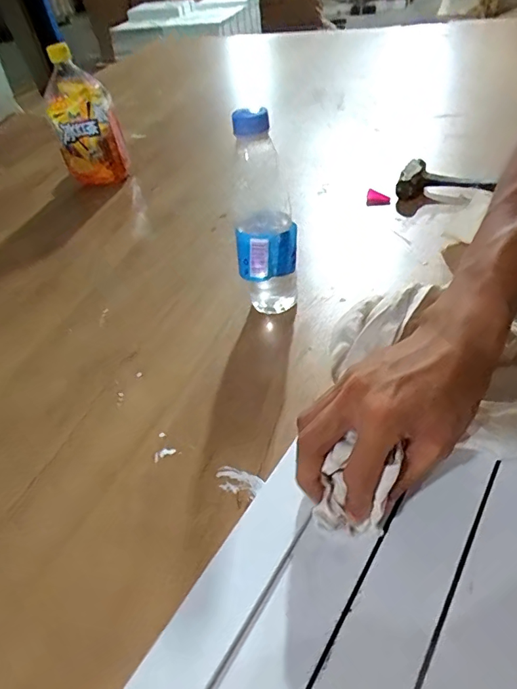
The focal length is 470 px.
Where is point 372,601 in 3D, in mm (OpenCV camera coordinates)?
(69, 156, 283)

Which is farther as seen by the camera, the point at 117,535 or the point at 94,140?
the point at 94,140

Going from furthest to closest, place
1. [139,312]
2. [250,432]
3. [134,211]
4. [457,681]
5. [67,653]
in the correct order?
[134,211] → [139,312] → [250,432] → [67,653] → [457,681]

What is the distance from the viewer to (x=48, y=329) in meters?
0.534

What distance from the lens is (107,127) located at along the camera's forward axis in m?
0.782

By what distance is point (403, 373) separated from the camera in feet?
0.927

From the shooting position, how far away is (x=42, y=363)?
1.605 feet

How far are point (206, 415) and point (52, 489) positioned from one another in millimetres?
139

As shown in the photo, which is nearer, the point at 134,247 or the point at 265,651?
the point at 265,651

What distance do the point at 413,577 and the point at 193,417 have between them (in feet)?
0.711

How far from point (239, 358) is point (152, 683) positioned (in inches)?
10.94

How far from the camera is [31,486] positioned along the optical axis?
1.259 feet

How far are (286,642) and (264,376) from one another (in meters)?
0.229

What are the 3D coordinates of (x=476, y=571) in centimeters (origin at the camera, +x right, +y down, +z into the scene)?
(13.6, 14.1, 29.1)

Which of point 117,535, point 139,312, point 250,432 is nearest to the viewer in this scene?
point 117,535

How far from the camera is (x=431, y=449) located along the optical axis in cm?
28.6

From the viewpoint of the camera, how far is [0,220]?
33.05 inches

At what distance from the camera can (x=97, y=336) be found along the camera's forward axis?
1.716 ft

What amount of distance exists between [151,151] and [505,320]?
32.14 inches

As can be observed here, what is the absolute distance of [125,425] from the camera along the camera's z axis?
422 millimetres

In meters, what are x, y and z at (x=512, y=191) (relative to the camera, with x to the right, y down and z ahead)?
(0.186, -0.112, 0.342)

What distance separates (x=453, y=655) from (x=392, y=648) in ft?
0.107

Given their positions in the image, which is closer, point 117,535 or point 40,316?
point 117,535
